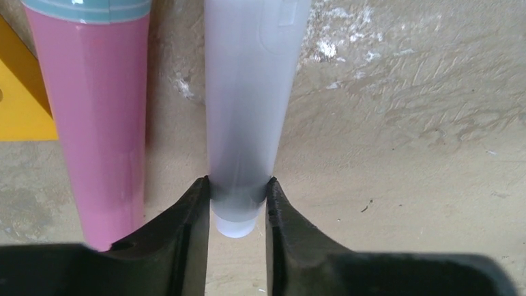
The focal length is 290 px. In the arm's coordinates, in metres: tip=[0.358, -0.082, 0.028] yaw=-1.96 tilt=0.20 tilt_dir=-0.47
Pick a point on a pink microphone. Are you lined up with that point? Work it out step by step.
Pink microphone: at (87, 4)
Where the gripper would land: (238, 183)
Error right in the picture: about -0.038 m
Error up in the picture: about 0.089 m
Picture right, in the arm's axes = (cos(yaw), sin(yaw)) = (cos(-1.96), sin(-1.96)) = (-0.379, -0.925)
Picture up, in the arm's axes = (-sin(yaw), cos(yaw)) = (0.925, -0.379)
Move = error right * picture right + error up * picture up = -0.038 * (-0.379, -0.925) + 0.089 * (0.925, -0.379) = (0.097, 0.001) m
New position = tip + move = (0.358, -0.082) + (0.097, 0.001) = (0.455, -0.081) m
Length of the move = sqrt(0.097^2 + 0.001^2) = 0.097 m
Lined up (within 0.02 m)? 0.097 >= 0.02, so no
